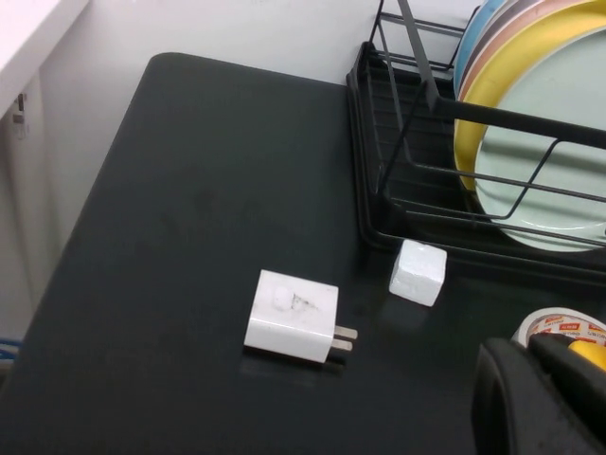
Prompt: Distance of the tape roll at (559, 328) from the lens? Roughly is fine. Spell it out.
Response: four hundred twenty-four millimetres

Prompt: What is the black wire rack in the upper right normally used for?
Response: Holding and drying dishes

Prompt: How far off is the spot at pixel (413, 185) from whoever took this picture? Roughly is fine. Spell it out.
Response: five hundred thirty millimetres

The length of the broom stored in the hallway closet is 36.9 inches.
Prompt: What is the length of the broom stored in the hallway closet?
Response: 36.9 inches

Prompt: please estimate depth for the point at (190, 236)
Roughly is fine. Spell it out.
Response: four hundred forty-one millimetres

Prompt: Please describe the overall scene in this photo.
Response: A dark tabletop holds a white plug-in adapter with two metal prongs and a small white block. A black wire rack with several colored plates stands at the upper right. At the lower right, part of a dark gripper appears beside a round white item with red markings and something yellow.

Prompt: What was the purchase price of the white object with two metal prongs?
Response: The photo does not show its price, so this cannot be determined.

